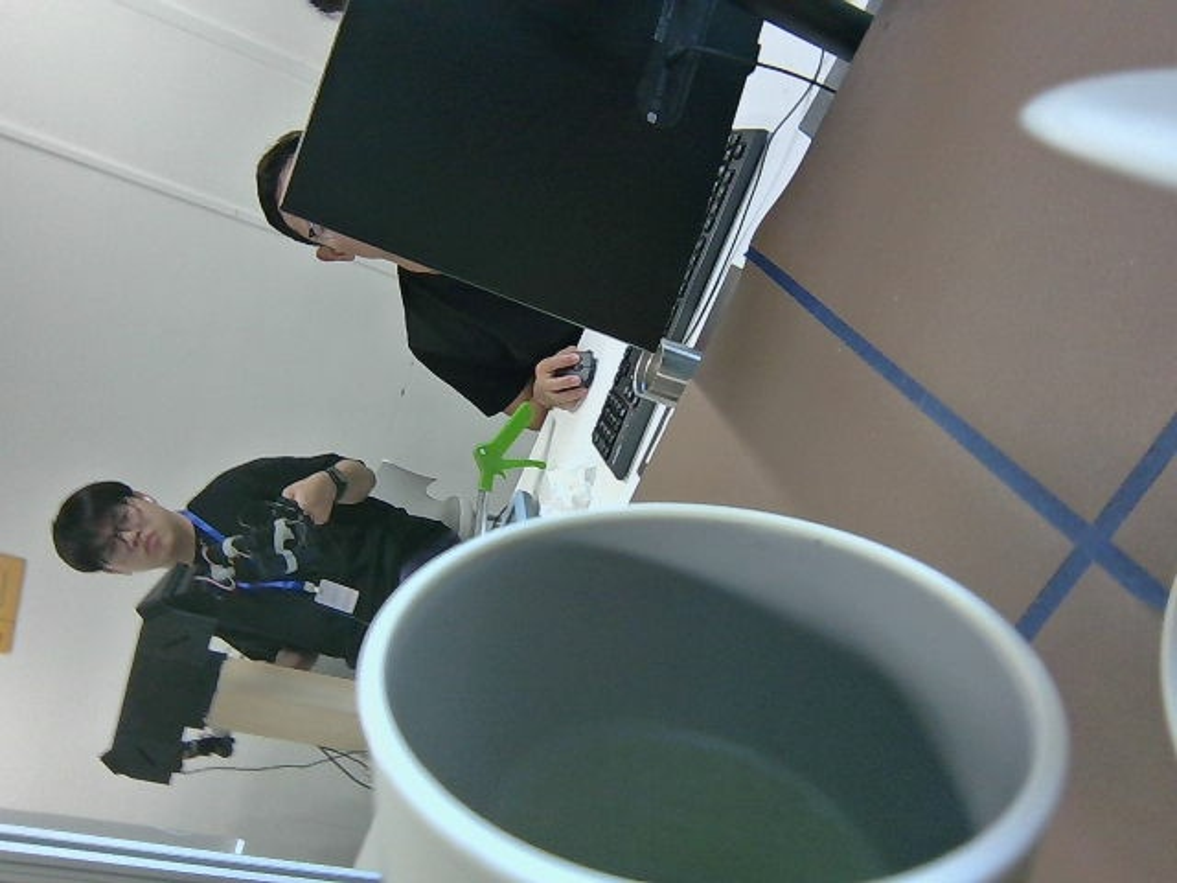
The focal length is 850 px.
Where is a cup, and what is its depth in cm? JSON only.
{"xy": [651, 690], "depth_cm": 14.9}
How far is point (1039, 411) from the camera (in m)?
0.368
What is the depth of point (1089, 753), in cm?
30.2
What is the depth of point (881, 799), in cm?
13.5
